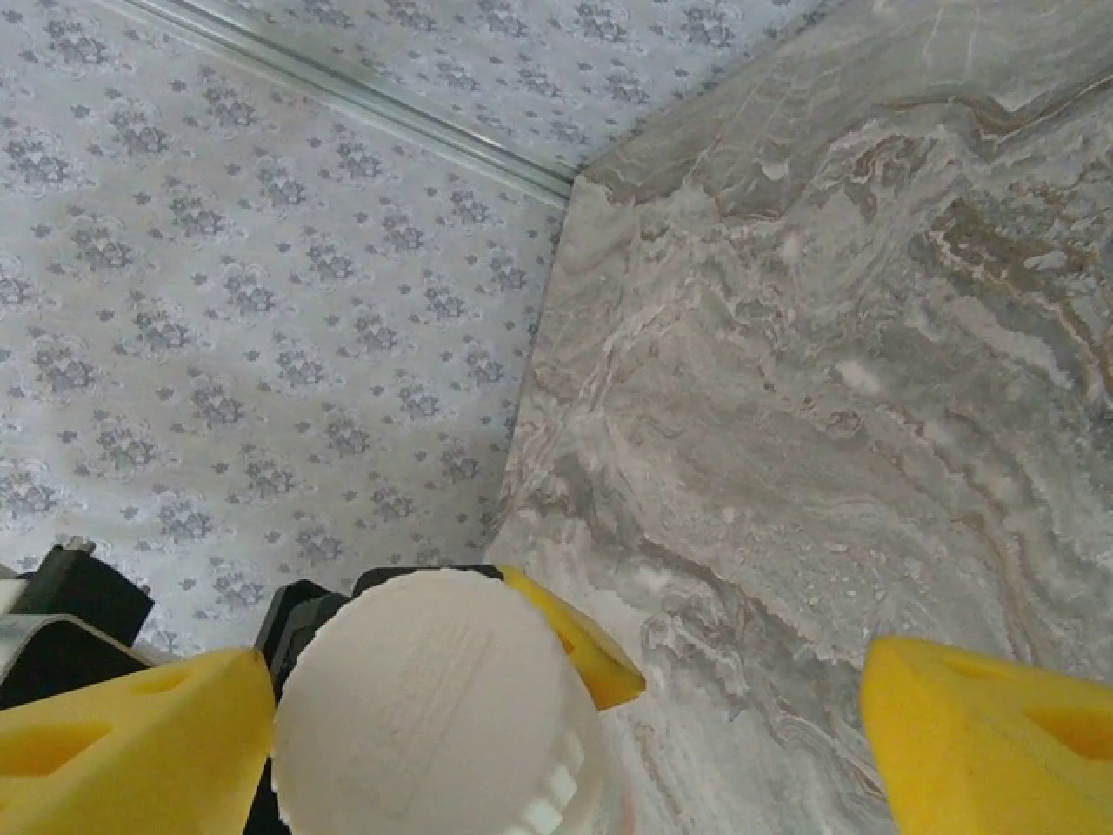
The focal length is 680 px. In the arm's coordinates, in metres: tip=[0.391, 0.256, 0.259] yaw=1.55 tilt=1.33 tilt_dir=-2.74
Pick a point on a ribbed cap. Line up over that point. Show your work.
Ribbed cap: pixel (428, 696)
Spot straight below the gripper: (566, 675)
Offset right in the picture ~ -0.009 m
Offset up in the picture ~ -0.003 m
Picture right, in the arm's axes = (cos(yaw), sin(yaw)) = (cos(1.55), sin(1.55)) = (0.021, 1.000)
Picture up, in the arm's axes = (-sin(yaw), cos(yaw)) = (-1.000, 0.021)
Move = offset right * picture right + offset up * picture up = -0.009 * (0.021, 1.000) + (-0.003) * (-1.000, 0.021) = (0.003, -0.009) m
Target = tip + move = (0.391, 0.256) + (0.003, -0.009) = (0.394, 0.247) m
Distance to move = sqrt(0.003**2 + (-0.009)**2) = 0.009 m
Lined up already (within 0.02 m)? 0.009 < 0.02, so yes
